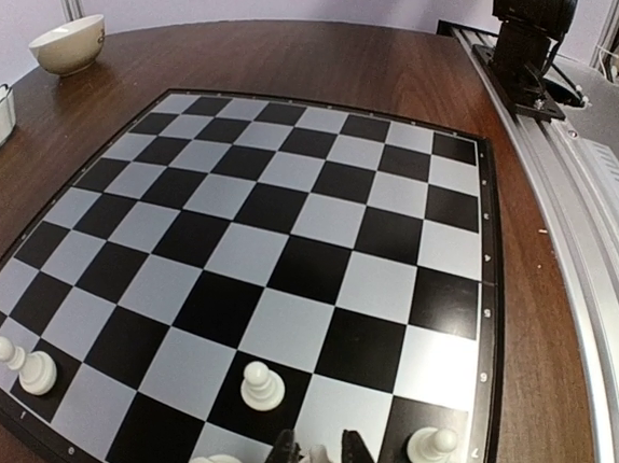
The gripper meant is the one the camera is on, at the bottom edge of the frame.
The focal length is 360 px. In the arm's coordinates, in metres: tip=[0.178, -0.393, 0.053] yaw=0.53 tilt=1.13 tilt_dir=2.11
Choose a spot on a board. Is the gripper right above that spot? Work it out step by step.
Board: pixel (311, 239)
Spot straight below the gripper: (321, 446)
Offset right in the image ≈ -0.006 m
Offset up in the image ≈ 0.101 m
Image right, in the arm's axes = (cos(yaw), sin(yaw)) = (cos(0.53), sin(0.53)) = (0.863, 0.506)
Image up, in the arm's axes = (-sin(yaw), cos(yaw)) = (-0.506, 0.863)
Move = offset right × image right + offset up × image up = -0.006 × (0.863, 0.506) + 0.101 × (-0.506, 0.863) = (-0.056, 0.084) m
New position = tip + move = (0.178, -0.393) + (-0.056, 0.084) = (0.122, -0.309) m
Length of the move = √((-0.056)² + 0.084²) = 0.101 m
Lined up (within 0.02 m)? 0.101 ≥ 0.02, so no
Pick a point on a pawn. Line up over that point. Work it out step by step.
Pawn: pixel (430, 447)
Spot straight below the gripper: (321, 446)
Offset right in the image ≈ 0.035 m
Offset up in the image ≈ 0.001 m
Image right, in the arm's axes = (cos(yaw), sin(yaw)) = (cos(0.53), sin(0.53)) = (0.863, 0.506)
Image up, in the arm's axes = (-sin(yaw), cos(yaw)) = (-0.506, 0.863)
Move = offset right × image right + offset up × image up = 0.035 × (0.863, 0.506) + 0.001 × (-0.506, 0.863) = (0.030, 0.019) m
New position = tip + move = (0.178, -0.393) + (0.030, 0.019) = (0.208, -0.374) m
Length of the move = √(0.030² + 0.019²) = 0.036 m
Lined up before moving (within 0.02 m)? 0.036 ≥ 0.02, so no
